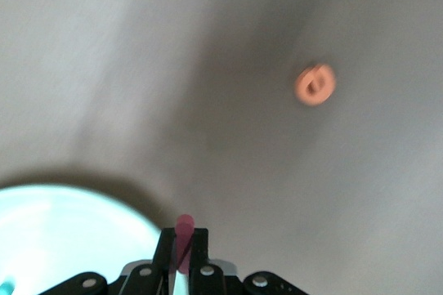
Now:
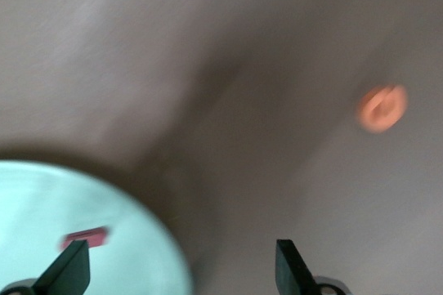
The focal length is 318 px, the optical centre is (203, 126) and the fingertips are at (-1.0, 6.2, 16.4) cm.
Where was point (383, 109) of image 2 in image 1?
[315, 86]
